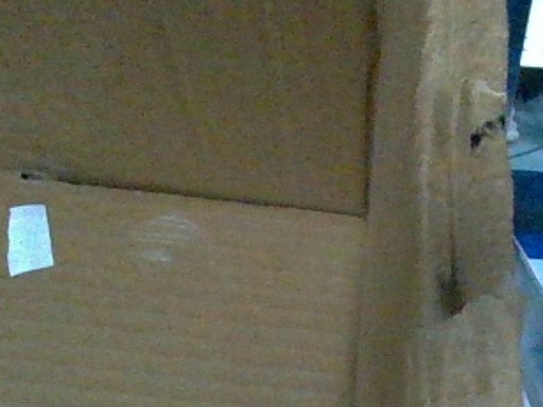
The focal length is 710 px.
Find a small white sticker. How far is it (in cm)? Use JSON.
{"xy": [30, 236], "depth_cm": 27.9}
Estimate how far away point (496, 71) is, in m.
0.09
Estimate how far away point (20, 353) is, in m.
0.26
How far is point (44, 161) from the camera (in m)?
0.28
